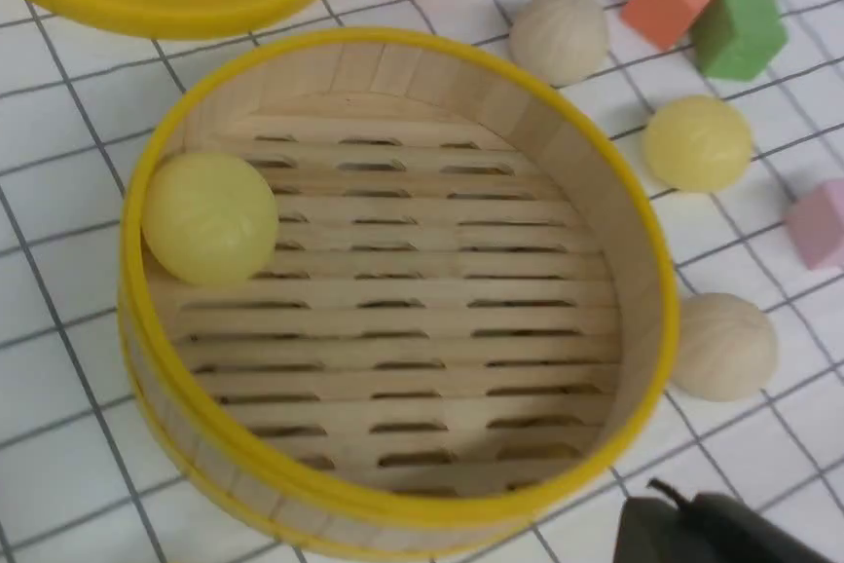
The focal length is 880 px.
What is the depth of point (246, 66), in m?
0.353
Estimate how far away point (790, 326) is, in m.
0.436
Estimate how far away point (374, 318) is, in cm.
35.8
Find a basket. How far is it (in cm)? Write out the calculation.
Pixel: (392, 392)
Opposite edges: (331, 30), (454, 551)
Span in pixels = √((454 - 331)² + (551 - 30)²) = 535 px
Real span ≈ 21.7 cm
Distance from the camera = focal length · real span / span in pixels = 880 · 21.7 / 535 = 35.7 cm
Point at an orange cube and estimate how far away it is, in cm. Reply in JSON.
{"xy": [661, 12], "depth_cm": 48.8}
